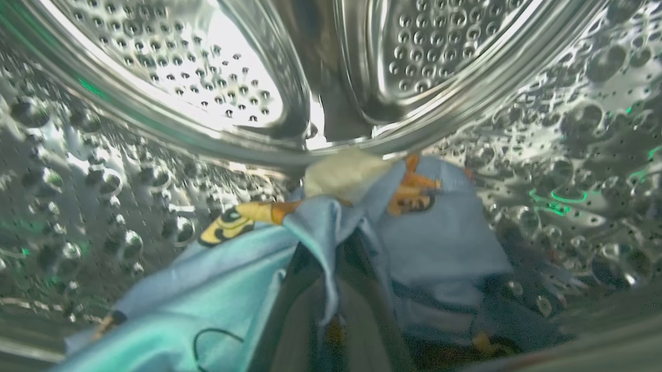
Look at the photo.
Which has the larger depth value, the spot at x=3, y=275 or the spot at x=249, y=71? The spot at x=249, y=71.
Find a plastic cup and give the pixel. I don't see the plastic cup anywhere in the frame.
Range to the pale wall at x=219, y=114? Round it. This photo doesn't show any pale wall.
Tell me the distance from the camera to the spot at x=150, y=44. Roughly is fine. Around 300 millimeters.
